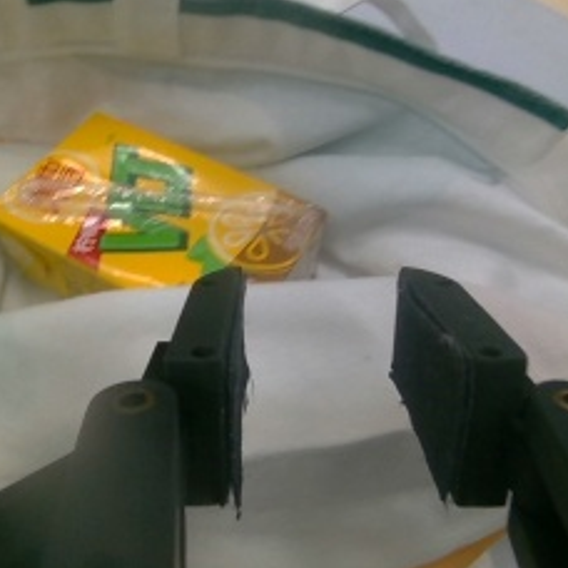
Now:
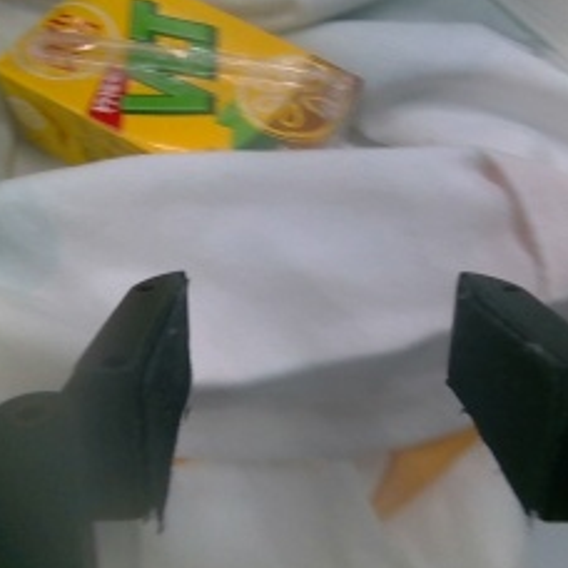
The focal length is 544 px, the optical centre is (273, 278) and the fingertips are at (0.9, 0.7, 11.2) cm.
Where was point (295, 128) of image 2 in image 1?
[261, 260]
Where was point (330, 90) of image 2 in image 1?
[294, 223]
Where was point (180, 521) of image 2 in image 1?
out of view
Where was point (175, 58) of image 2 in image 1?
[151, 198]
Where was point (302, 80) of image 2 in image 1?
[269, 215]
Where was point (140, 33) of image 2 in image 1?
[121, 176]
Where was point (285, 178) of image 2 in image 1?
[249, 310]
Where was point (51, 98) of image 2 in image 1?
[37, 239]
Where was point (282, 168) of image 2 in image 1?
[250, 297]
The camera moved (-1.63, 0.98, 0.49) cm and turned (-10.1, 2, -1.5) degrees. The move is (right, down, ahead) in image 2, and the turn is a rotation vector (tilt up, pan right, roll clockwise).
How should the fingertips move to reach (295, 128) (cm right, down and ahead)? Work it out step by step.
Match in image 1: (261, 260)
Lens distortion: small
Without the rotation = (261, 260) rotated by (10.1, -2, 1.5) degrees = (243, 162)
Parallax in x = 243 − 295 = -52 px
Pixels from centre = 243 − 273 = -30 px
Depth = (focal length × move right − pixels from centre × move ahead) / parallax = (544 × (-1.63) − (-30) × 0.49) / (-52) = (-886.72 − (-14.7)) / (-52) = -872.02 / (-52) = 16.8 cm
Right of the camera = (x − centre x) × depth / focal length = (295 − 273) × 16.8 / 544 = 0.7 cm
Down from the camera = (y − centre y) × depth / focal length = (128 − 278) × 16.8 / 544 = -4.6 cm
From the fingertips = (right, down, depth) − fingertips = (0.7, -4.6, 16.8) − (0.9, 0.7, 11.2) = (-0.2, -5.3, 5.6) cm
Between the fingers? no
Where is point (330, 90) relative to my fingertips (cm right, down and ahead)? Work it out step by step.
Match in image 1: (294, 223)
Lens distortion: small
Without the rotation = (294, 223) rotated by (10.1, -2, 1.5) degrees = (278, 124)
Parallax in x = 278 − 330 = -52 px
Pixels from centre = 278 − 273 = 5 px
Depth = (focal length × move right − pixels from centre × move ahead) / parallax = (544 × (-1.63) − 5 × 0.49) / (-52) = (-886.72 − 2.45) / (-52) = -889.17 / (-52) = 17.1 cm
Right of the camera = (x − centre x) × depth / focal length = (330 − 273) × 17.1 / 544 = 1.8 cm
Down from the camera = (y − centre y) × depth / focal length = (90 − 278) × 17.1 / 544 = -5.9 cm
From the fingertips = (right, down, depth) − fingertips = (1.8, -5.9, 17.1) − (0.9, 0.7, 11.2) = (0.9, -6.6, 5.9) cm
Between the fingers? no
